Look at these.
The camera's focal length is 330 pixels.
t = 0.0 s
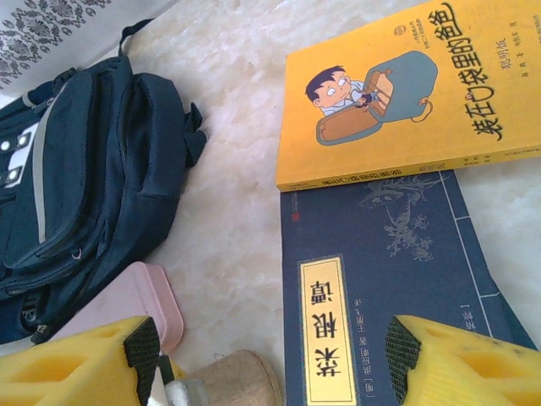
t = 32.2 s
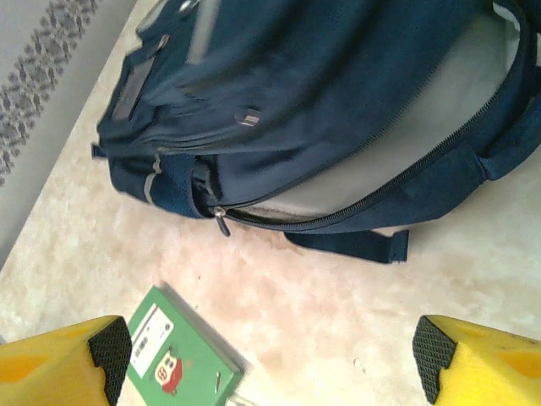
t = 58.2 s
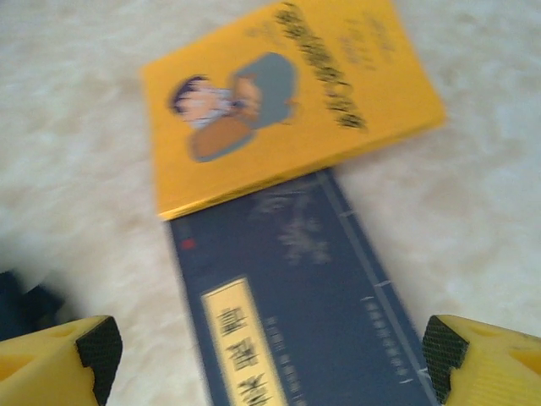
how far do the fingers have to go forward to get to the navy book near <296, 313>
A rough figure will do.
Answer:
~88 millimeters
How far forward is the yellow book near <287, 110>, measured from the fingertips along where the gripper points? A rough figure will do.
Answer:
~180 millimeters
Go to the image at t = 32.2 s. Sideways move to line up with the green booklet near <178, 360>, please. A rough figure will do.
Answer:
92 millimeters left
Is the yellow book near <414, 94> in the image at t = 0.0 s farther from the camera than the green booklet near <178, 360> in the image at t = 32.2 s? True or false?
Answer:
False
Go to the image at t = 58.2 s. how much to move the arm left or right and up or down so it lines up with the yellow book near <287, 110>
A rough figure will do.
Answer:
13 millimeters right / 30 millimeters up
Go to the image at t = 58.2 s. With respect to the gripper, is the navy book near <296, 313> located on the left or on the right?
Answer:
Right
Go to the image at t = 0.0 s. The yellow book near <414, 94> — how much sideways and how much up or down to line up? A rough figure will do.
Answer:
108 millimeters right / 41 millimeters up
